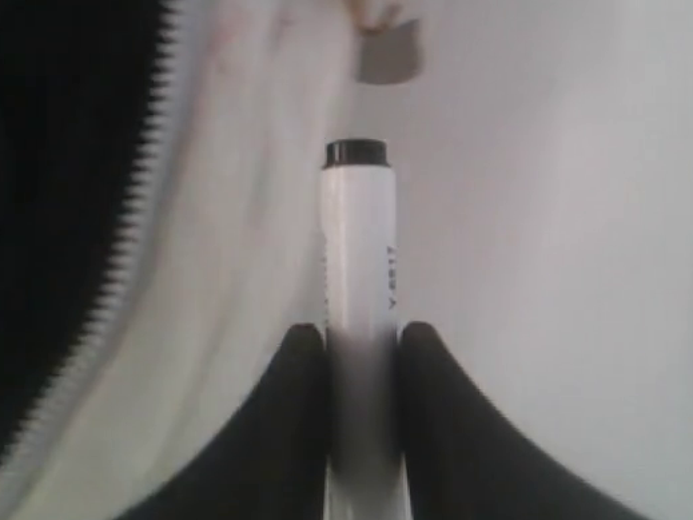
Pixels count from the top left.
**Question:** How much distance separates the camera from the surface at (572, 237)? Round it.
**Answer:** About 25 cm

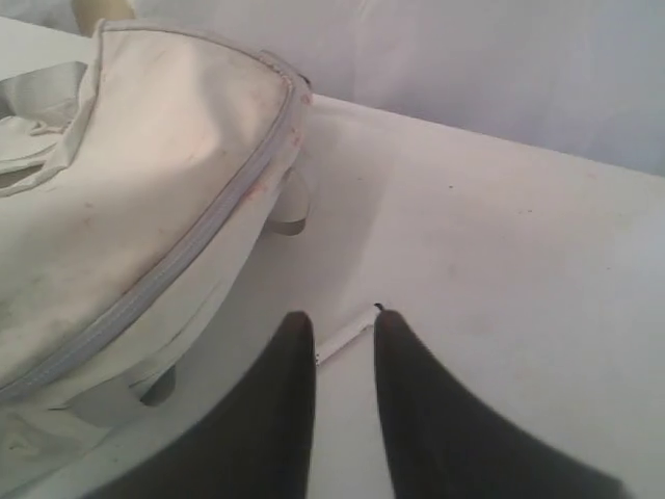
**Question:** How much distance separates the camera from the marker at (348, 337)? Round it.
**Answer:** About 44 cm

